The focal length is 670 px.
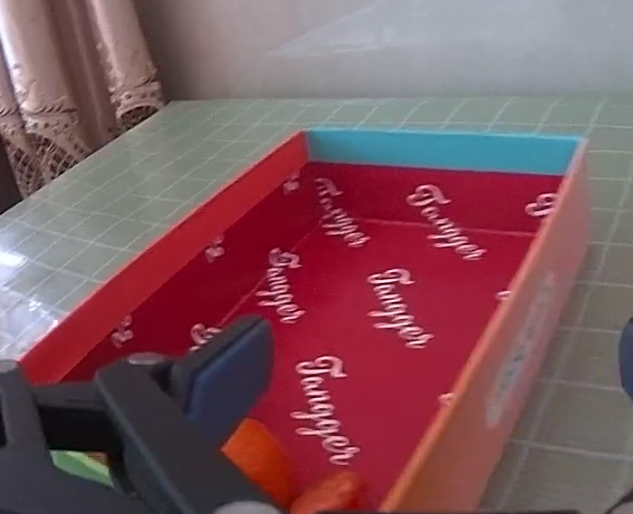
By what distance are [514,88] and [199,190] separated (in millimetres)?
281

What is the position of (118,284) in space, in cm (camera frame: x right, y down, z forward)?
(-8.8, 1.4, 29.1)

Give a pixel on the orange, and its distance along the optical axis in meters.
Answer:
[260, 458], 0.216 meters

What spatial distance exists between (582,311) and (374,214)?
0.478 ft

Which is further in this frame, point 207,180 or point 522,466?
point 207,180

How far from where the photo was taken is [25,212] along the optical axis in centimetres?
54.6

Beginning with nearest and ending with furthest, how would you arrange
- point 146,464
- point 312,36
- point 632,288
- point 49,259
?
1. point 146,464
2. point 632,288
3. point 49,259
4. point 312,36

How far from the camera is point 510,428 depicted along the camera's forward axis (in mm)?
234

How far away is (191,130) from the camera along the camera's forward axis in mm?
624

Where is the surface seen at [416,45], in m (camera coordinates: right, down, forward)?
(0.088, -0.191, 0.584)

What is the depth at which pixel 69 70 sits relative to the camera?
723 millimetres

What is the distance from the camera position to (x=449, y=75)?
1.910ft

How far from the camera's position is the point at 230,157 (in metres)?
0.54

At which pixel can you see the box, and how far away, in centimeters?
(537, 322), 24.7 centimeters

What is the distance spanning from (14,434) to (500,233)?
1.008 feet

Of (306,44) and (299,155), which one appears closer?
(299,155)

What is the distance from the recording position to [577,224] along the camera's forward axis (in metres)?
0.29

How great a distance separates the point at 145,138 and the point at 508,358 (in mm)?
504

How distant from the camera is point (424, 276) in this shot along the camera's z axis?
335mm
